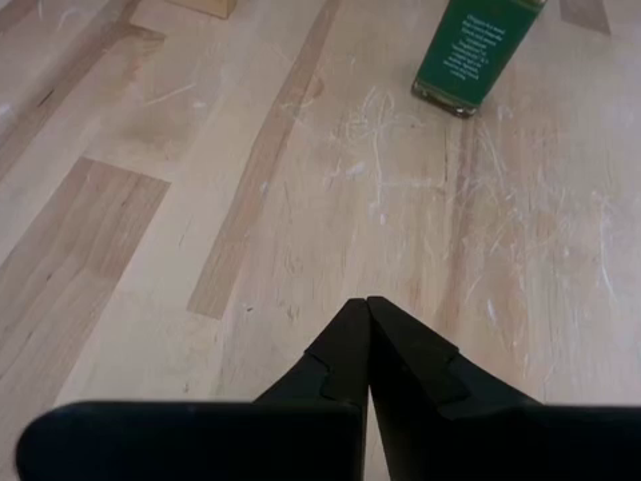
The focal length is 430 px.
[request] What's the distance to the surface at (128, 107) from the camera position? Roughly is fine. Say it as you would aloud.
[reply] Twenty-three centimetres
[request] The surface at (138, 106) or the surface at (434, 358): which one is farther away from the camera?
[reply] The surface at (138, 106)
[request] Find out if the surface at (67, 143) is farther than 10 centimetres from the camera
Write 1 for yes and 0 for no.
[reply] 1
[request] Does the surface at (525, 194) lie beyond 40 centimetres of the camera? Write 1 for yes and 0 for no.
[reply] 0
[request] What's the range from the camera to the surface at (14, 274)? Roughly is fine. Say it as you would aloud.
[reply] Seventeen centimetres
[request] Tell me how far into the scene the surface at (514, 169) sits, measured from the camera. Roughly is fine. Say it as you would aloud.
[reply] Twenty-six centimetres
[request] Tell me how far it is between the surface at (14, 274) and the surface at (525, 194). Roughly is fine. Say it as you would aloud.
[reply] Twenty-six centimetres
